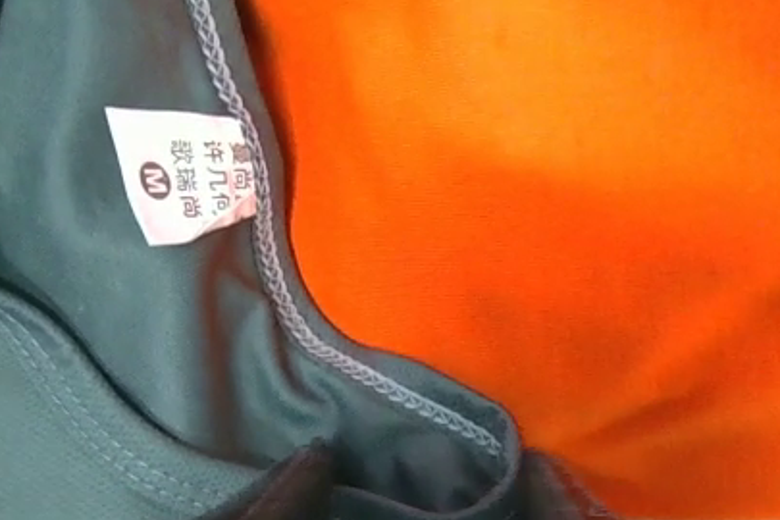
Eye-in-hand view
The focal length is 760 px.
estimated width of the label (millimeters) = 26
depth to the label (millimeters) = 141
